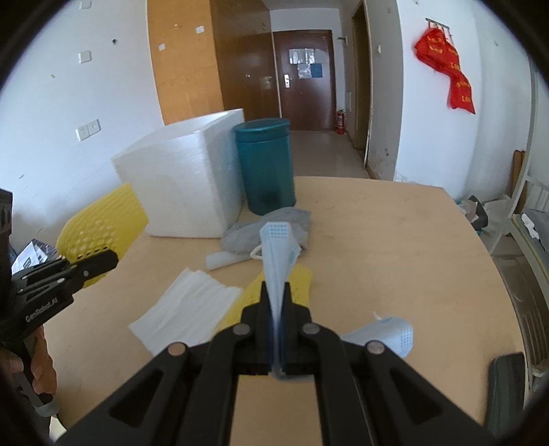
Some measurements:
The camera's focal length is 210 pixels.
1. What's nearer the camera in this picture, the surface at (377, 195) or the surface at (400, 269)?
The surface at (400, 269).
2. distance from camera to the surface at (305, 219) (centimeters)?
29.9cm.
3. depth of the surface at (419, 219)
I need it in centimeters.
30.9cm.
